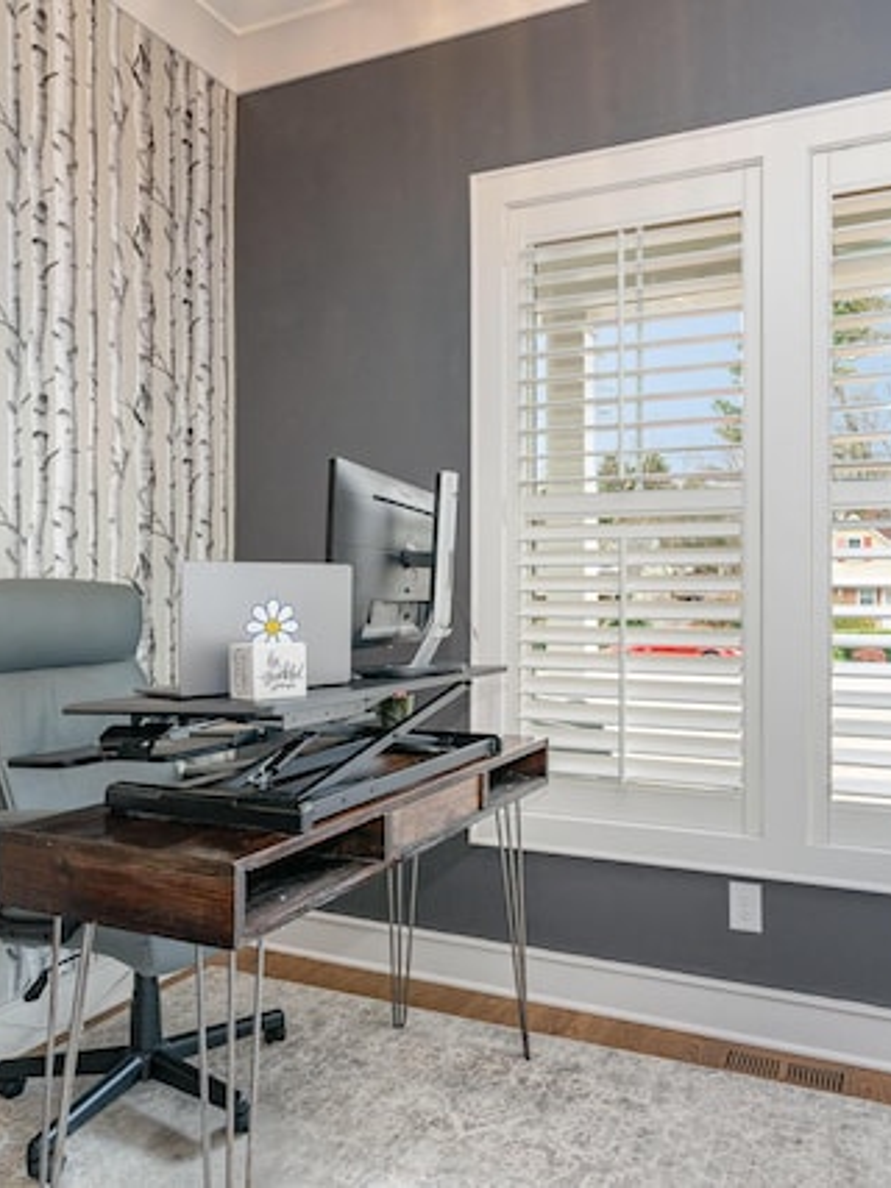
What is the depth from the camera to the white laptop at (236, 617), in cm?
141.9
